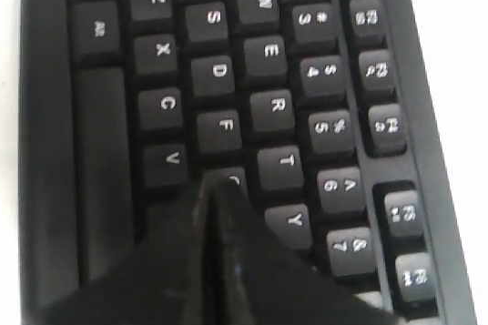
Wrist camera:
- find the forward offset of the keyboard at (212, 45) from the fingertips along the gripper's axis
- Approx. 55 millimeters.
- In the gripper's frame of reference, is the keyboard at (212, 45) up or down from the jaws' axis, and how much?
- Up: 40 millimeters.
